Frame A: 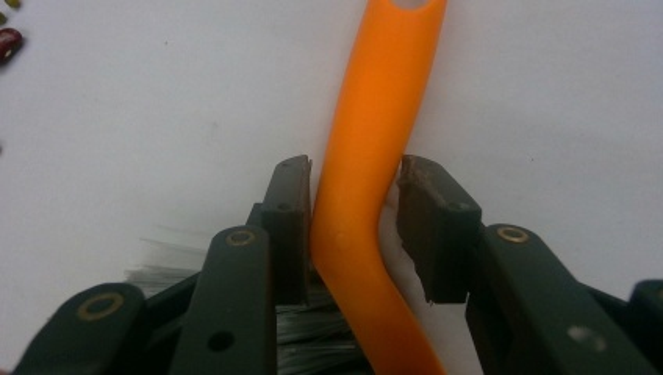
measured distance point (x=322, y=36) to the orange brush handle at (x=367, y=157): 2.1 in.
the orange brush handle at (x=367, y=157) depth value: 3.6 in.
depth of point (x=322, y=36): 4.6 in.
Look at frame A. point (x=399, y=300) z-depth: 3.4 in.
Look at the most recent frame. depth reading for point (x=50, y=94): 4.8 in.
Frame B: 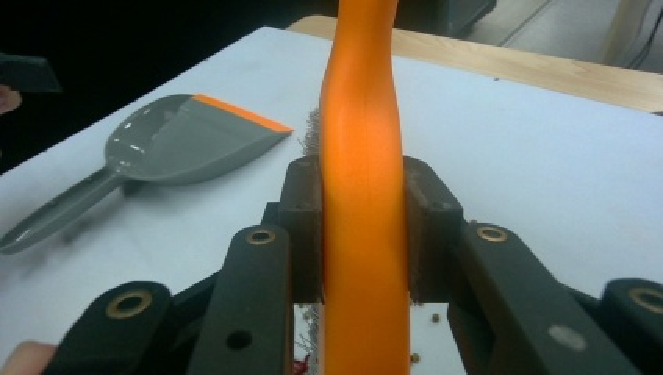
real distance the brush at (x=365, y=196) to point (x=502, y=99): 12.3 in.
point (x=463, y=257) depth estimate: 2.8 in.
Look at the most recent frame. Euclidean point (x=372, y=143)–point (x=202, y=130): 13.8 in.
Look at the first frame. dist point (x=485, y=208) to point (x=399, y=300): 1.7 in.
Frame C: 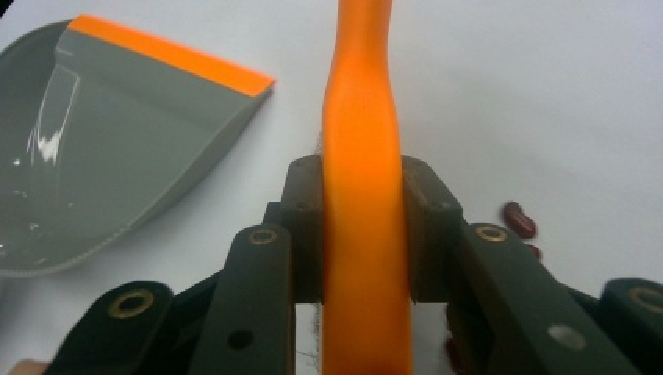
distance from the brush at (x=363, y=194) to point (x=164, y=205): 4.7 in.
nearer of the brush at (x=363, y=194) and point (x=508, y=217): The brush at (x=363, y=194).
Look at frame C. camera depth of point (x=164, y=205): 6.5 in.
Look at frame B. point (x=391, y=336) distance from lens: 3.3 in.
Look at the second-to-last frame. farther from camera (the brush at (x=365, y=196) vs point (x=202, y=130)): Point (x=202, y=130).
